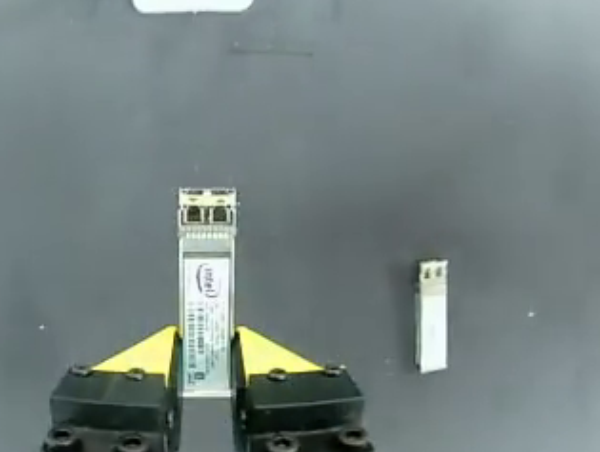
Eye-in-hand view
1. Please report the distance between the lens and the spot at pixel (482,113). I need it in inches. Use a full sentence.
The distance from the camera to the spot at pixel (482,113) is 8.6 in.
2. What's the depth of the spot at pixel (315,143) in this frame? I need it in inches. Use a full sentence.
The camera's distance to the spot at pixel (315,143) comes out to 8.4 in.
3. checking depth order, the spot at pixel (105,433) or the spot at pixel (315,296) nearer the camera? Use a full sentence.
Weighing the spot at pixel (105,433) against the spot at pixel (315,296) for camera distance, the nearer is the spot at pixel (105,433).
